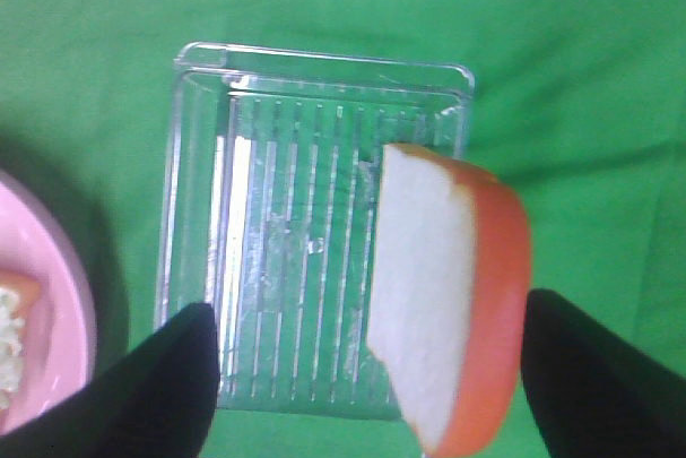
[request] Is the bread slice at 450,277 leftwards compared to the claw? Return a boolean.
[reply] false
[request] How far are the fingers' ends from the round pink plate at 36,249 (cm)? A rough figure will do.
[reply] ~25 centimeters
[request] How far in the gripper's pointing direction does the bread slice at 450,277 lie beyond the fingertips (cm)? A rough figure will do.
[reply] ~6 centimeters
